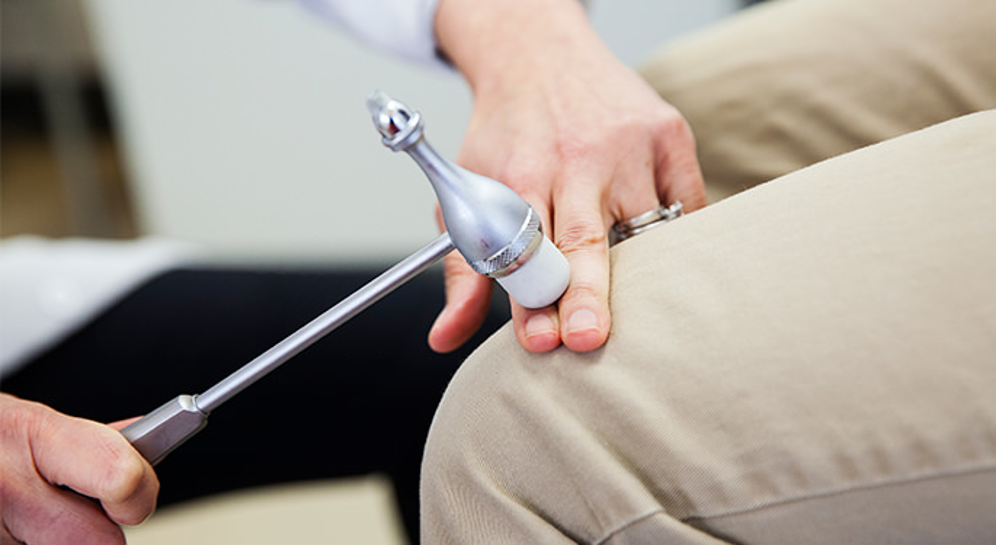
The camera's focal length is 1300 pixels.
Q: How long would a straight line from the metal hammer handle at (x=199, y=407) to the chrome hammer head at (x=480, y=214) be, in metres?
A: My estimate is 0.133 metres.
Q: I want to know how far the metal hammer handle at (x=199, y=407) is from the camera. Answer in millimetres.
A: Approximately 466 millimetres.
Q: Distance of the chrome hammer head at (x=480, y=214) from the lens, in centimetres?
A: I'd estimate 41.2 centimetres.
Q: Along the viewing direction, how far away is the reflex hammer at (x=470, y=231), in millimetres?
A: Looks like 413 millimetres.
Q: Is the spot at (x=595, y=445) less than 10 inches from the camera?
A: nope
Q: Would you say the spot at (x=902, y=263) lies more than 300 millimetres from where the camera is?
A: yep
